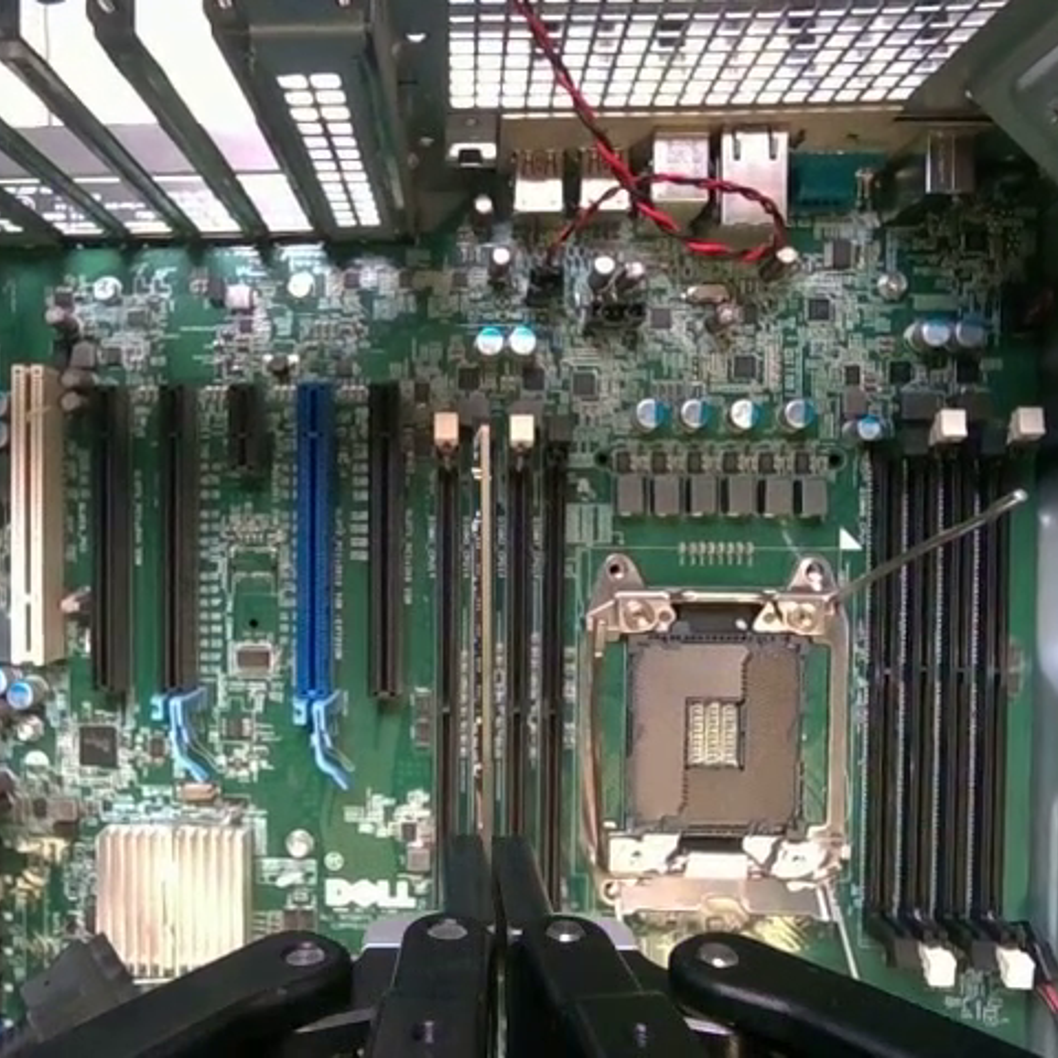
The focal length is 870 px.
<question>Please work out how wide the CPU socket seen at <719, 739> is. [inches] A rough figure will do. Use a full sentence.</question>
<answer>In reality, the CPU socket seen at <719, 739> is 3 inches wide.</answer>
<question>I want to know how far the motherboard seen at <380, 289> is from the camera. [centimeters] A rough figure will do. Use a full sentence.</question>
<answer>The motherboard seen at <380, 289> is at a depth of 26 centimeters.</answer>
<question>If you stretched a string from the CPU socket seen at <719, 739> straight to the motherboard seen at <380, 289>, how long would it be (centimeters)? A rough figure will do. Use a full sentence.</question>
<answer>The vector from the CPU socket seen at <719, 739> to the motherboard seen at <380, 289> has a length of 17 centimeters.</answer>
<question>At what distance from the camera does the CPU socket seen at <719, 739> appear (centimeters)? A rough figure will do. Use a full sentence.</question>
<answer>The CPU socket seen at <719, 739> has a depth from the camera of 25 centimeters.</answer>
